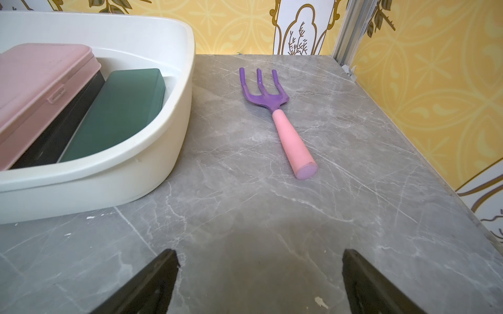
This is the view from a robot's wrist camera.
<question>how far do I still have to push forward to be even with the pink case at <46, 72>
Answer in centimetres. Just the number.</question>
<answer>15.1</answer>
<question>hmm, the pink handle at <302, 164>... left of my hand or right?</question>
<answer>right</answer>
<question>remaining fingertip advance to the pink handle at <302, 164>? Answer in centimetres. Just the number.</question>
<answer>10.6</answer>
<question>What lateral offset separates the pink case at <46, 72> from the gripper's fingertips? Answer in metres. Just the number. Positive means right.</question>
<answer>-0.235</answer>
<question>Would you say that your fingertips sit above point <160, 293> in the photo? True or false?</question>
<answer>true</answer>
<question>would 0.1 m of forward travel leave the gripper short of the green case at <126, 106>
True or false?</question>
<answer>true</answer>
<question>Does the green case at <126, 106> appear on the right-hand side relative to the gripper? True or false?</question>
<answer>false</answer>
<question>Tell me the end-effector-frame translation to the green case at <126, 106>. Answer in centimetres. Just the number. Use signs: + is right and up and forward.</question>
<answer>(-16.0, 4.4, 15.6)</answer>
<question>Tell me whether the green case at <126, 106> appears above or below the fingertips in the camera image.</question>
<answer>above</answer>
